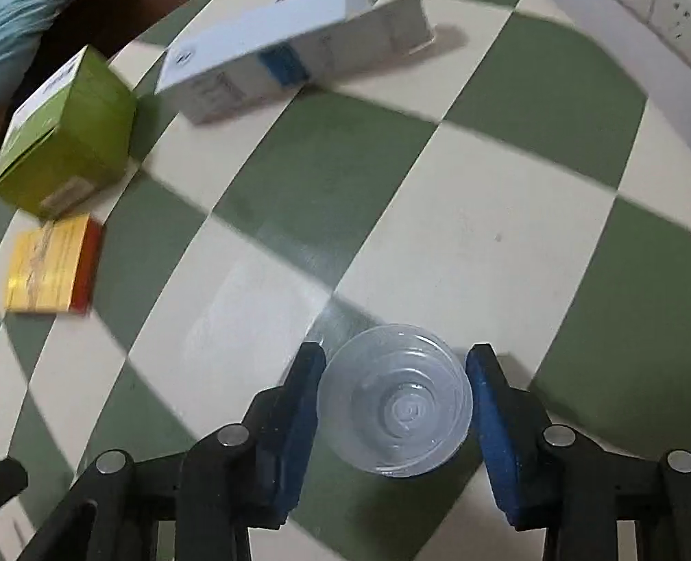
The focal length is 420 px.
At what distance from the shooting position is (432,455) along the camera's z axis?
10.4 cm

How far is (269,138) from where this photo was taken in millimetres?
188

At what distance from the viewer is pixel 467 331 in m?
0.132

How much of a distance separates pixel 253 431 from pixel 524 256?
101 mm

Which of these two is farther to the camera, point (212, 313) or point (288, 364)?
point (212, 313)

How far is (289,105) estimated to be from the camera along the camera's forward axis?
0.190m

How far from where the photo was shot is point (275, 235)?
0.556 ft

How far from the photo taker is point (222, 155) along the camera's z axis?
0.195m

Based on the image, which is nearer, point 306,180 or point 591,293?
point 591,293

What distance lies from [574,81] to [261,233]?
0.479 ft

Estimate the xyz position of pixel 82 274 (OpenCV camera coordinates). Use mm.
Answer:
(-146, 0, 202)

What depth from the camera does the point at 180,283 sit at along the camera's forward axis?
181 millimetres

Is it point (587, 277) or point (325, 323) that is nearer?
point (587, 277)

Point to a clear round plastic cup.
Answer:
(396,402)

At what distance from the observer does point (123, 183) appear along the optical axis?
0.221m

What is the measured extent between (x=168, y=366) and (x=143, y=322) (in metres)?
0.028

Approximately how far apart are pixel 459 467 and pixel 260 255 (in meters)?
0.108

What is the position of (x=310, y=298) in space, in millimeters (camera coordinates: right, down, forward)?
(-13, 7, 155)

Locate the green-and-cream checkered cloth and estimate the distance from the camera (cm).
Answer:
(535, 166), 13.9 cm
